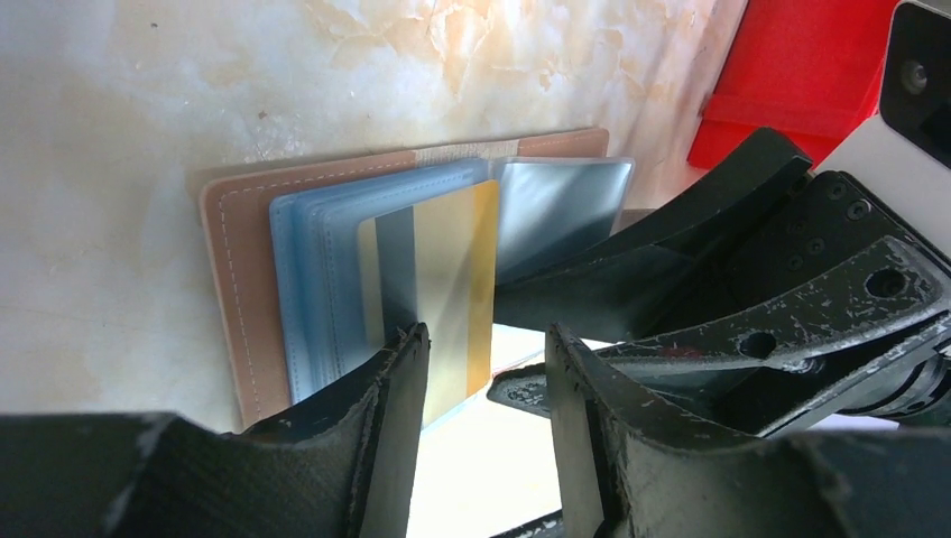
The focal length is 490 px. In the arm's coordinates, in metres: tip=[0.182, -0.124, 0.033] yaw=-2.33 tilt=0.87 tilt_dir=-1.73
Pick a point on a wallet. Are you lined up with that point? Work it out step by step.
Wallet: at (236, 196)
Spot straight below the gripper: (450, 314)
Error right in the picture: about -0.055 m
Error up in the picture: about 0.048 m
Picture right, in the arm's axes = (cos(yaw), sin(yaw)) = (cos(-2.33), sin(-2.33)) = (-0.688, -0.725)
Picture up, in the arm's axes = (-sin(yaw), cos(yaw)) = (0.725, -0.688)
Move = error right * picture right + error up * picture up = -0.055 * (-0.688, -0.725) + 0.048 * (0.725, -0.688) = (0.073, 0.007) m
Target = tip + move = (0.182, -0.124) + (0.073, 0.007) = (0.255, -0.117) m
Distance to move = sqrt(0.073^2 + 0.007^2) = 0.073 m
Lined up (within 0.02 m)? 0.073 >= 0.02, so no
